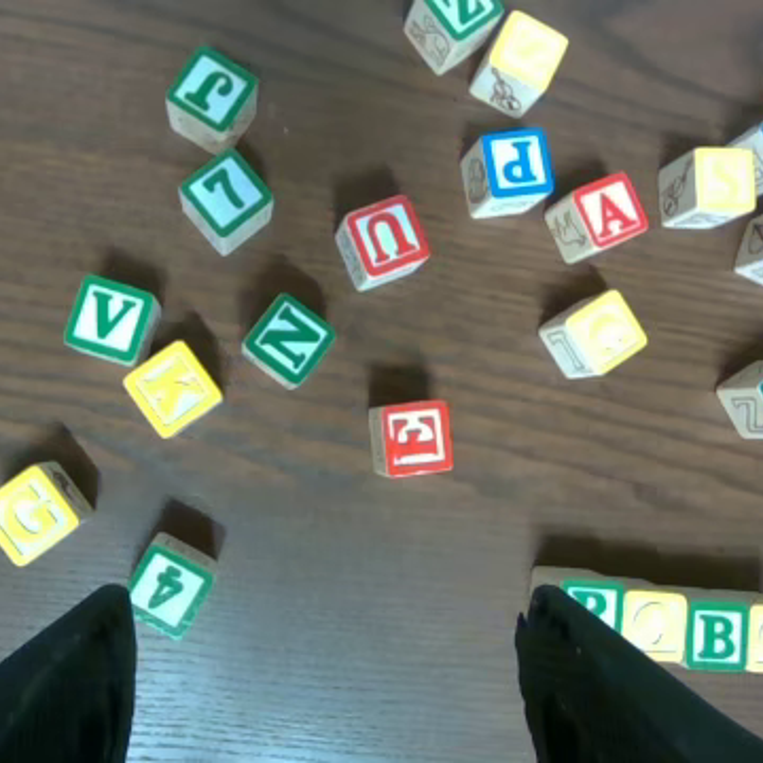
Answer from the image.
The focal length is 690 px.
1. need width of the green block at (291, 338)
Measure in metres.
0.030
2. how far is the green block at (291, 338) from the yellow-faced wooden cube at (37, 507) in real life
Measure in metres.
0.123
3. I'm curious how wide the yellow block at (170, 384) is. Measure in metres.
0.030
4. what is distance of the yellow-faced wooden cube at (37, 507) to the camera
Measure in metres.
0.274
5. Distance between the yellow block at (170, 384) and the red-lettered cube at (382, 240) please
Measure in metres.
0.109
